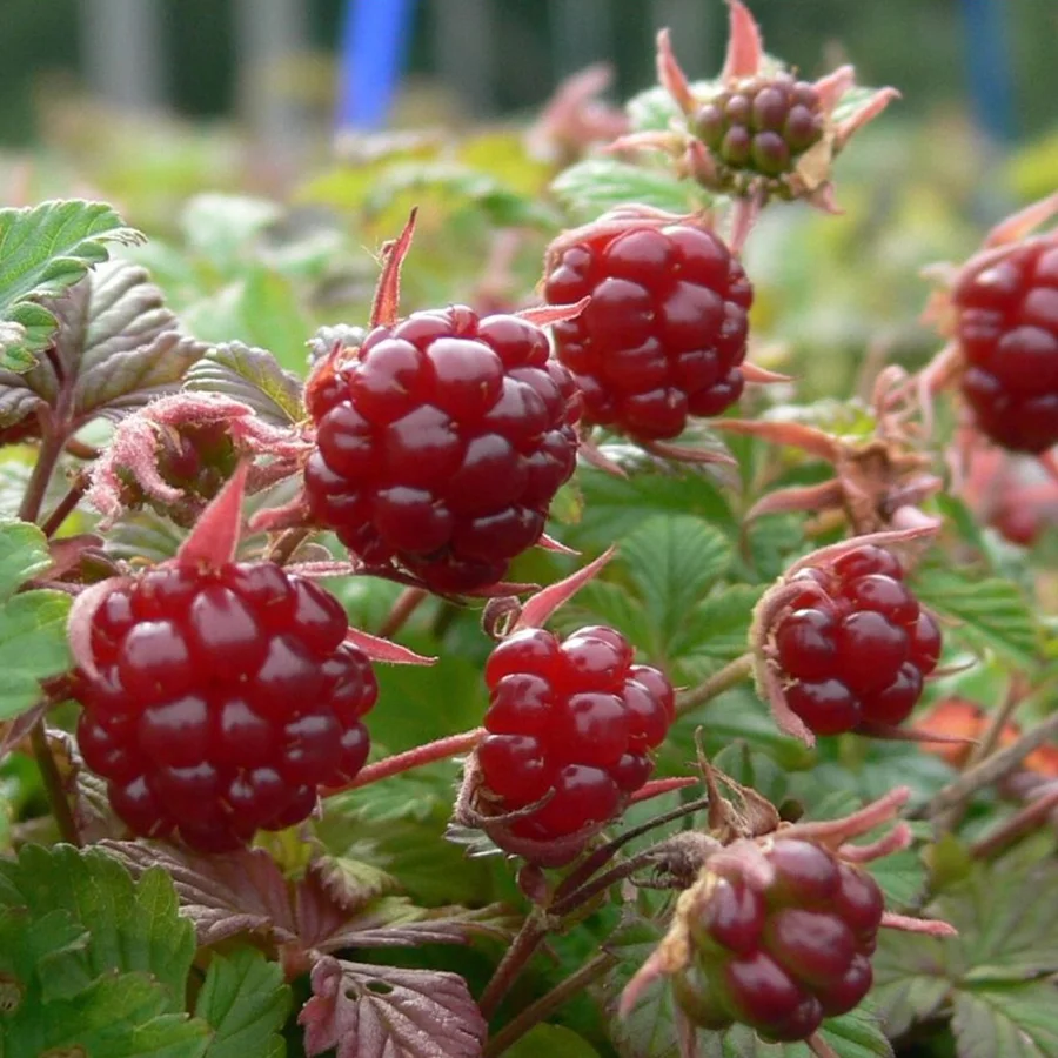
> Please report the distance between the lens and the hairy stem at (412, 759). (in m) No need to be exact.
0.12
